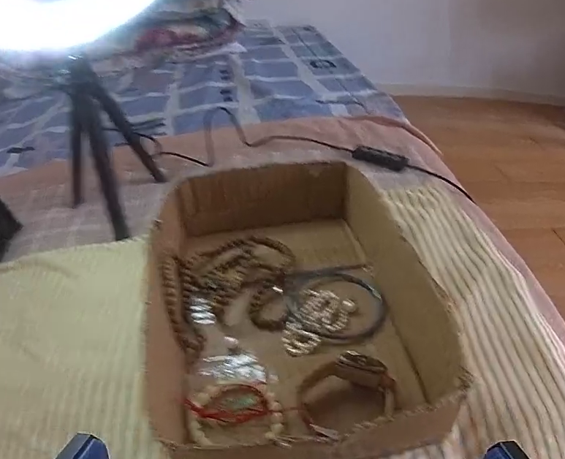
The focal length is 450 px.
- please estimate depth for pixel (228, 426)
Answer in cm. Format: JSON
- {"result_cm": 25.4}
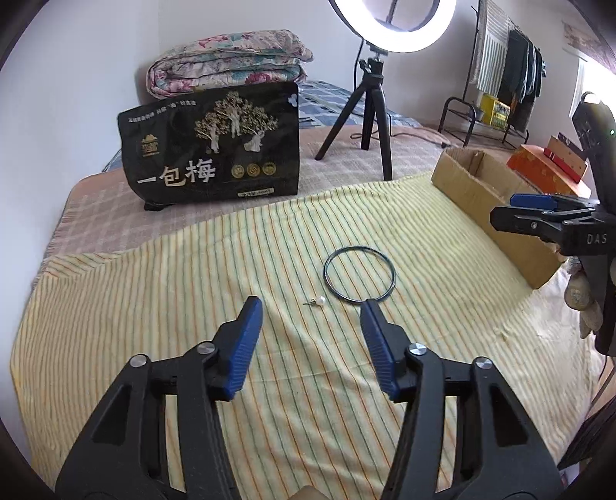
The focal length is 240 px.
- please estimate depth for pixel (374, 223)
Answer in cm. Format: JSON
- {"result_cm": 27.5}
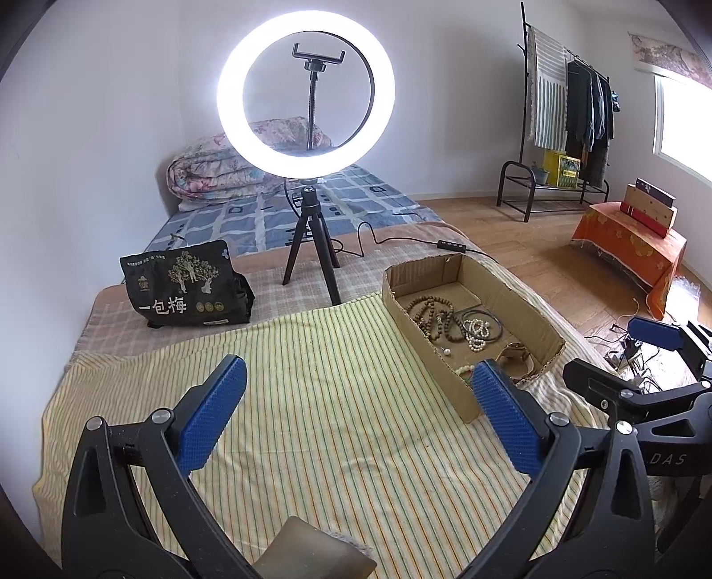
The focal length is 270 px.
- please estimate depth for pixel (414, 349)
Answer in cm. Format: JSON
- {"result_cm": 37.1}
